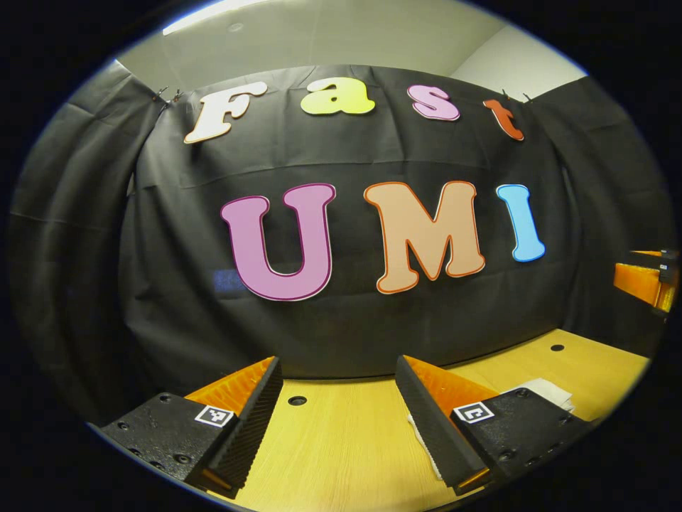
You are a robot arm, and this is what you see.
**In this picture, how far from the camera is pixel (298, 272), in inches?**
21.2 in

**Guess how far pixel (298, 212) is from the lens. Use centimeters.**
52.0 cm

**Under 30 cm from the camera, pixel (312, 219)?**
no

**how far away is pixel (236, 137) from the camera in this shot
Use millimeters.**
535 mm

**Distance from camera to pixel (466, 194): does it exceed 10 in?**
yes

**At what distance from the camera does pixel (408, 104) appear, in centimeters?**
55.7 cm

